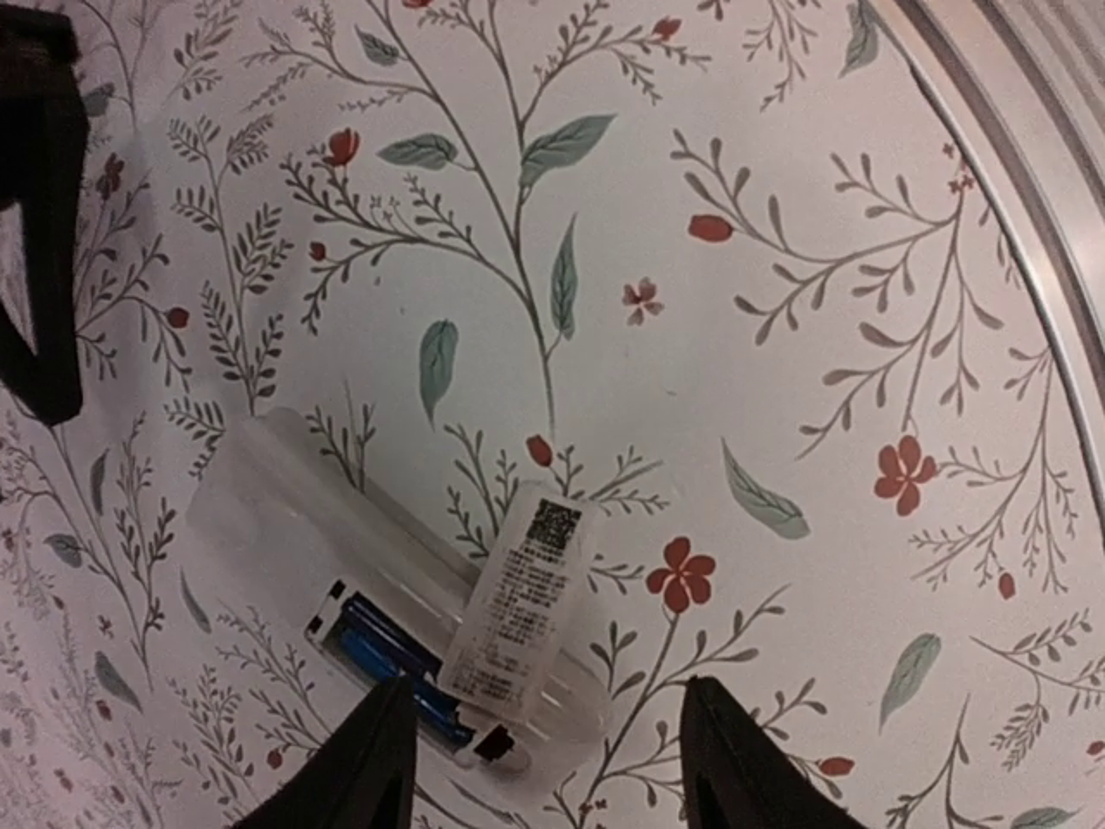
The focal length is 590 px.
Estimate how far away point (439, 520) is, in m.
0.154
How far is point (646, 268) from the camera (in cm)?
14.2
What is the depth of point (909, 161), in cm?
12.8
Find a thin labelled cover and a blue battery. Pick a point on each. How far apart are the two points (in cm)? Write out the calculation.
Thin labelled cover: at (527, 596), depth ≈ 13.4 cm
Blue battery: at (394, 648), depth ≈ 13.5 cm
Gap across the image ≈ 3.7 cm
Depth gap = 13.5 - 13.4 = 0.1 cm
Total distance = √(gap across the image² + depth gap²) = √(3.7² + 0.1²) = 3.7 cm
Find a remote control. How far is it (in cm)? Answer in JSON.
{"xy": [328, 527], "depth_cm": 13.9}
